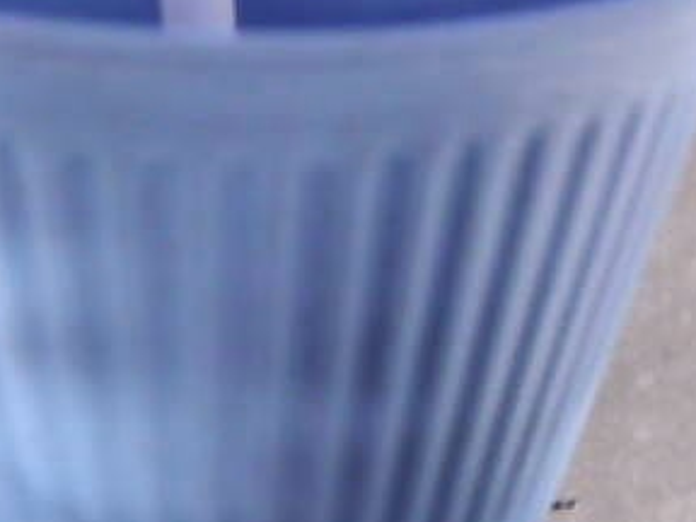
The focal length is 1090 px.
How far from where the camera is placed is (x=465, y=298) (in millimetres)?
68

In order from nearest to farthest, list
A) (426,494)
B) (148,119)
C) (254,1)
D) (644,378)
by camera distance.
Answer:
1. (148,119)
2. (426,494)
3. (254,1)
4. (644,378)

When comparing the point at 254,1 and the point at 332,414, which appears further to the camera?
the point at 254,1

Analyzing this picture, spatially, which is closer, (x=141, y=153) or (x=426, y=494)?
(x=141, y=153)

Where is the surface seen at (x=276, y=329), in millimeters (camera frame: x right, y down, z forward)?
(-4, 4, 66)

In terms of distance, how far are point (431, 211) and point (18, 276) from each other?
0.97 inches

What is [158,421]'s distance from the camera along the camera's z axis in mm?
69

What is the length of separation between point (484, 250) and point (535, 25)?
0.046 feet

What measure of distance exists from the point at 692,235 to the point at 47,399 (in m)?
0.213

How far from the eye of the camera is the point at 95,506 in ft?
0.243

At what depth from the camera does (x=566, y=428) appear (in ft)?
0.285

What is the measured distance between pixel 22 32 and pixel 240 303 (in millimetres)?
20

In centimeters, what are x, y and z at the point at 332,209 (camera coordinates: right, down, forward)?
(-0.1, -0.3, 6.1)

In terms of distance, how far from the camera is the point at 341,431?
0.236 ft

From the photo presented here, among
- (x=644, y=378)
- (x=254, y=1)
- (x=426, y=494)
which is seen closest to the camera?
(x=426, y=494)

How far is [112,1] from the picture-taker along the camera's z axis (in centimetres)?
11.4

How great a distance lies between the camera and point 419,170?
0.061 metres

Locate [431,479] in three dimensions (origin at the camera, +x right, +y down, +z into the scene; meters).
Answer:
(0.006, 0.016, 0.078)

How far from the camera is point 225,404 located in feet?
0.225

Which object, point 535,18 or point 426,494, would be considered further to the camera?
point 426,494

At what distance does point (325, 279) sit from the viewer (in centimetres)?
6.4

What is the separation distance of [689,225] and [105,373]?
0.689ft
